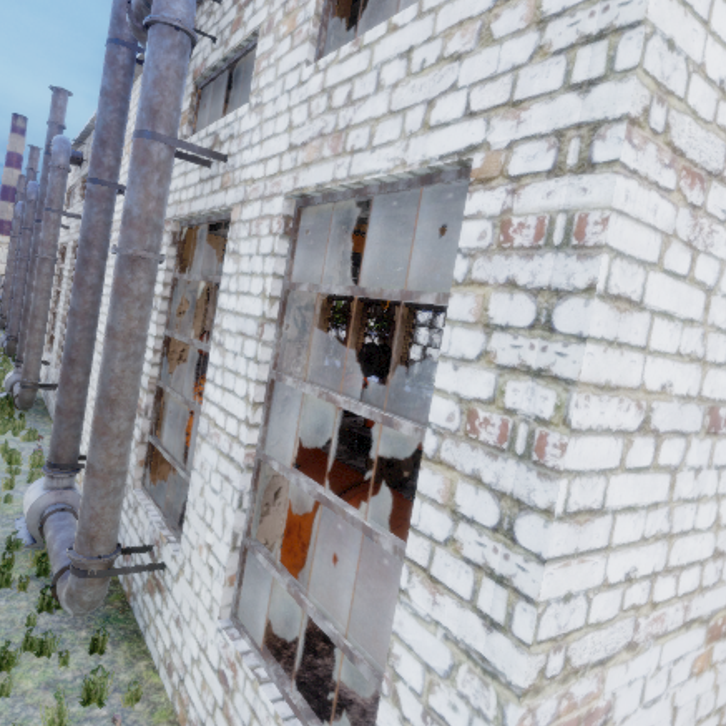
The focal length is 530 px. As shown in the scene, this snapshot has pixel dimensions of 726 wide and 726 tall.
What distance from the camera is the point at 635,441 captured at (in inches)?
138

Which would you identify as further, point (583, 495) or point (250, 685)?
point (250, 685)

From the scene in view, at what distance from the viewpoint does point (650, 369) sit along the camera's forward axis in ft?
11.4

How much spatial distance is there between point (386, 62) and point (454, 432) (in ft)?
11.1

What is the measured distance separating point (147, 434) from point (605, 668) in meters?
8.57

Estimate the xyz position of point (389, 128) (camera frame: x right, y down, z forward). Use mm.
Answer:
(229, -2072, 4608)

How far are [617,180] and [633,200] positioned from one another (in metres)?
0.21

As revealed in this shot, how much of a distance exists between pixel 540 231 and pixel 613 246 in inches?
17.5

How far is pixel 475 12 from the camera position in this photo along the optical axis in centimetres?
389

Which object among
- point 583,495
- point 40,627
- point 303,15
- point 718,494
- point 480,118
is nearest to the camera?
point 583,495

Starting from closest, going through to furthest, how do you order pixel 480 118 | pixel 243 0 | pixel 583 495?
pixel 583 495
pixel 480 118
pixel 243 0

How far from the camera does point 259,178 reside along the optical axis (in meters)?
6.70

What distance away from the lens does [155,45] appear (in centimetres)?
701

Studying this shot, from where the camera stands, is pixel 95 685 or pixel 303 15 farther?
pixel 95 685

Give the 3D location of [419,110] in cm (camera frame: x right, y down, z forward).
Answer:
(46, -209, 431)

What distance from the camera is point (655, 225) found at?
3251 millimetres

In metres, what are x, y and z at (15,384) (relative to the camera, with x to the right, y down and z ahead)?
(-14.07, 0.84, 20.94)

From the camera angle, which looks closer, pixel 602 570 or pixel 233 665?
pixel 602 570

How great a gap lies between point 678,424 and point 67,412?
10.7 m

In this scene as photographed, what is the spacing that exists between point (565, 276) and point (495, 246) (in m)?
0.58

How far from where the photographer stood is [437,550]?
148 inches

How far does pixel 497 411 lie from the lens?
11.3 ft

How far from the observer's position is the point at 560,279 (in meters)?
3.17
